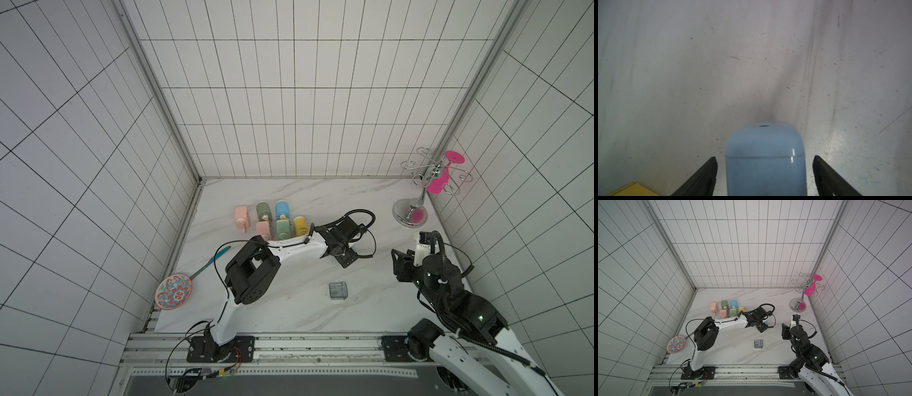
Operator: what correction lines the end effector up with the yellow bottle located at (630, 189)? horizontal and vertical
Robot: Left 172 mm, down 78 mm
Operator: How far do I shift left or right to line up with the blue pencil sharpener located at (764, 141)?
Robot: Right 2 mm
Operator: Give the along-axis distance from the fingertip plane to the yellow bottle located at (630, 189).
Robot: 18 mm
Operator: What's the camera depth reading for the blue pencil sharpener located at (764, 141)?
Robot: 65 mm
